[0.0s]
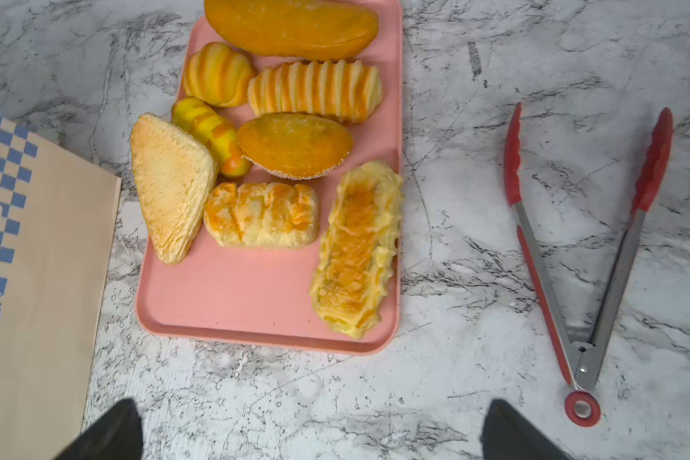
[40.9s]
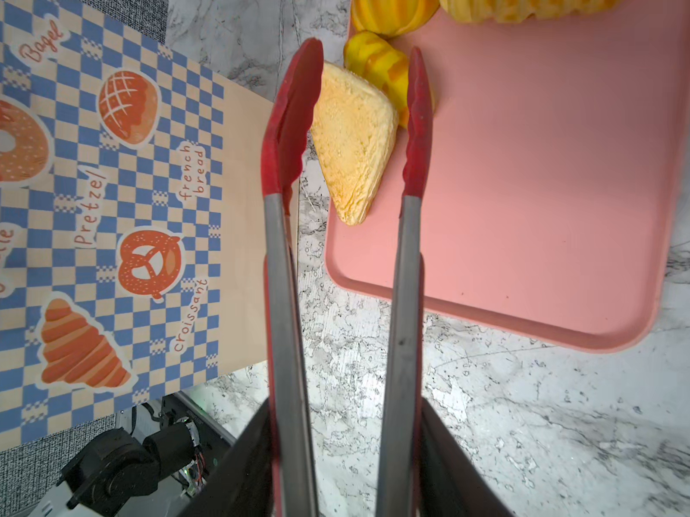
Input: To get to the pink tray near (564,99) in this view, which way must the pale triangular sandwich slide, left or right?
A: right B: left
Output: A
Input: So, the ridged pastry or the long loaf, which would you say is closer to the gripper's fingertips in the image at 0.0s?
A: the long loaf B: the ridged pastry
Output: B
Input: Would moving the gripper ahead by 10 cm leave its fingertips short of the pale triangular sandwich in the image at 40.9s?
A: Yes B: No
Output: A
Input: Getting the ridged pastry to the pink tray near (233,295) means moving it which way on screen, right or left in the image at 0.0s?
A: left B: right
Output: A
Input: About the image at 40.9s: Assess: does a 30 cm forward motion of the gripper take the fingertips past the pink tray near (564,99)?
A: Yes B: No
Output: A
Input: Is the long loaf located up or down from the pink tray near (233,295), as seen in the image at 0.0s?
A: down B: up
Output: B
